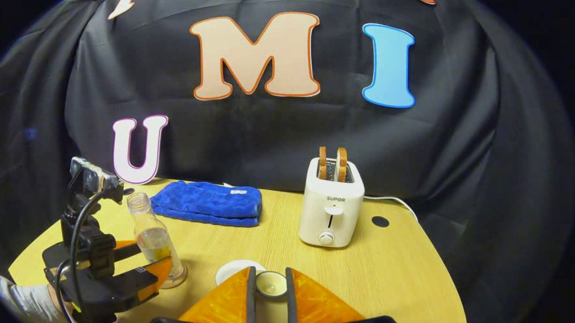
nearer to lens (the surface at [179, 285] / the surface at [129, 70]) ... surface at [179, 285]
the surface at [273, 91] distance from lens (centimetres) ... 55.9
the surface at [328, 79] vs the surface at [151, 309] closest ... surface at [151, 309]
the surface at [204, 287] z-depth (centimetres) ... 27.7
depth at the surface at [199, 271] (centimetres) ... 31.4
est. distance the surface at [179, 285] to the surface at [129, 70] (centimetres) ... 80.1
